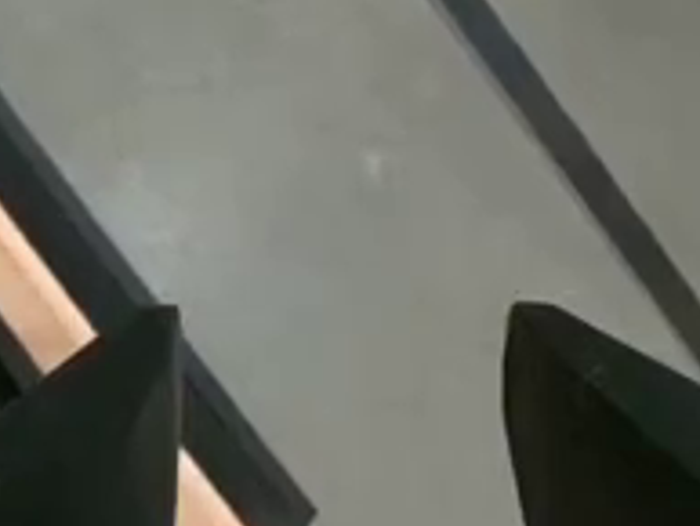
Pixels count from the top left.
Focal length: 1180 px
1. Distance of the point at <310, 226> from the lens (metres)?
Along the camera's viewing axis, the point at <310, 226> is 1.37 metres out.
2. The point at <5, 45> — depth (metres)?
Seen from the camera, the point at <5, 45> lies at a depth of 1.23 metres.
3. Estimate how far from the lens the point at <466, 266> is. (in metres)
The distance between the camera and the point at <466, 266> comes out to 1.48 metres.
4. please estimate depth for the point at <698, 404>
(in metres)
The z-distance from the camera to the point at <698, 404> is 0.09 metres.
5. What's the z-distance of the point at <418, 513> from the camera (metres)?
The camera is separated from the point at <418, 513> by 1.33 metres.
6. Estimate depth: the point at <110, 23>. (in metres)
The z-distance from the camera to the point at <110, 23> is 1.31 metres.
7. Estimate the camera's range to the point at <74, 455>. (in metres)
The z-distance from the camera to the point at <74, 455> is 0.08 metres.
